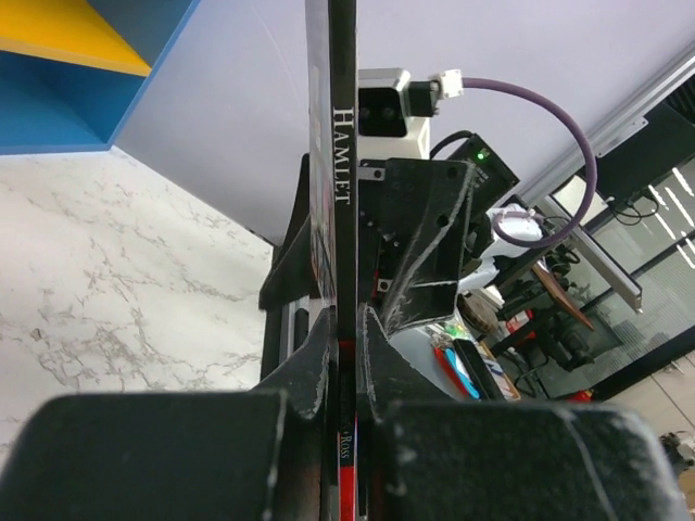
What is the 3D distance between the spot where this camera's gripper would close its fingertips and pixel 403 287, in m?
0.08

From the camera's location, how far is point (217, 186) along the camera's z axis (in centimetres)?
75.0

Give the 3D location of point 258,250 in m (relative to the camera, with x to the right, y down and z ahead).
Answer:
(-0.160, -0.021, 0.718)

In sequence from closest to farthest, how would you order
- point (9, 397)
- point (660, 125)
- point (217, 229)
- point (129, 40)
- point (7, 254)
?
point (9, 397)
point (7, 254)
point (129, 40)
point (217, 229)
point (660, 125)

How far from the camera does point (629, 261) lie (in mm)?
4199

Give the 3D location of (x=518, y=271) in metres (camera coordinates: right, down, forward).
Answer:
(0.253, 0.015, 0.653)

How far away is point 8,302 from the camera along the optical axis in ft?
1.21

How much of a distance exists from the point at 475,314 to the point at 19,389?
1.72 metres

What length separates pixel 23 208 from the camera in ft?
1.45

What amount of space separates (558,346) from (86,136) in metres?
4.03

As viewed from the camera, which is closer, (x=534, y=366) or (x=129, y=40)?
(x=129, y=40)

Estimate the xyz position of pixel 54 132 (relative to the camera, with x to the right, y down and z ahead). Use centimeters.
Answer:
(-37.9, -16.4, 53.4)

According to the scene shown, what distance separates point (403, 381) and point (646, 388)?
4.46 meters

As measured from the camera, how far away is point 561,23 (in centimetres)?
66.6

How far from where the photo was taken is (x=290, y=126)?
0.70m

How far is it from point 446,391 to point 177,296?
555 millimetres

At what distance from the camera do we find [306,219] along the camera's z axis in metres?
0.28

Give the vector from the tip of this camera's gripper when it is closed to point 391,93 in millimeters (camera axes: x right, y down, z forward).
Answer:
(26, -128, 126)

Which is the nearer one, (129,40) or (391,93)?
(391,93)

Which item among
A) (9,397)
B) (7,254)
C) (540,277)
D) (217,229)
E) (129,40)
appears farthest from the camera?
(540,277)

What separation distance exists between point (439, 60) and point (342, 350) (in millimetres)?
683

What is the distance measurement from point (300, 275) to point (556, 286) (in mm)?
3484

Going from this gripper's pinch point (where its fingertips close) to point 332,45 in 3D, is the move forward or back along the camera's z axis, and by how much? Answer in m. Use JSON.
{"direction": "back", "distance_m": 0.070}

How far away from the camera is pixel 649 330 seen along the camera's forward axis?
3.82m

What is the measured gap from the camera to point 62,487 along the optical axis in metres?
0.03

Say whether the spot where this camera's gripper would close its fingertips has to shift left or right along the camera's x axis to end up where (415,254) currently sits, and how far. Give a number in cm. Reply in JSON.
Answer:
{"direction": "right", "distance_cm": 3.6}

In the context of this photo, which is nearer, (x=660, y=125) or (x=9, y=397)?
(x=9, y=397)
